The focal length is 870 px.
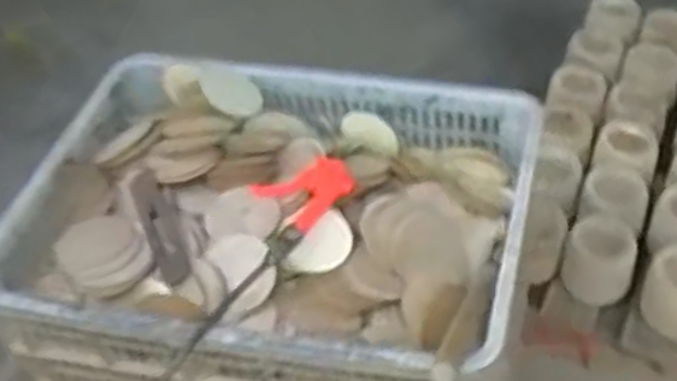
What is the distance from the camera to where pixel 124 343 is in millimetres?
984

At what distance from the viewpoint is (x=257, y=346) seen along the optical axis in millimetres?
913

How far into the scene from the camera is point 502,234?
39.98 inches

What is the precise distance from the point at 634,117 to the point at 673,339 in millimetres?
478

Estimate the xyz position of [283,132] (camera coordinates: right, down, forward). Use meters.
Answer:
(-0.070, -0.078, 1.167)

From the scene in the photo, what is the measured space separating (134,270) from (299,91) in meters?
0.319

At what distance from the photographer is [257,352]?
924 mm

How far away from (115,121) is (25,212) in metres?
0.187

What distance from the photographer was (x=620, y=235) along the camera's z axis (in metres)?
1.546

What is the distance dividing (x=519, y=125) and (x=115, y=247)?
51.1 centimetres

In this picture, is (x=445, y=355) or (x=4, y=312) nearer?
(x=445, y=355)

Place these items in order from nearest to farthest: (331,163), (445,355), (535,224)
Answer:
(445,355) → (331,163) → (535,224)

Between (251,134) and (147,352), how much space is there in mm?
309

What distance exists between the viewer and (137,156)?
111.2cm

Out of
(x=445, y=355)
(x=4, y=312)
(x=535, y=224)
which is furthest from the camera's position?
(x=535, y=224)

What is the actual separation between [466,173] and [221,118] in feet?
1.059

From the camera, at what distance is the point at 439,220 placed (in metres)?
1.032

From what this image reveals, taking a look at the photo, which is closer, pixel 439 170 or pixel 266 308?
pixel 266 308

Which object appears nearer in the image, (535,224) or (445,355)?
(445,355)

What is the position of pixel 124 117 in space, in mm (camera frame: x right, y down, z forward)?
(-276, -97, 1184)

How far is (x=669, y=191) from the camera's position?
159.4cm

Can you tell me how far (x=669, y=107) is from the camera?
5.774 ft

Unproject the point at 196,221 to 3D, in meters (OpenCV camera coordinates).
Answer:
(-0.160, 0.034, 1.042)
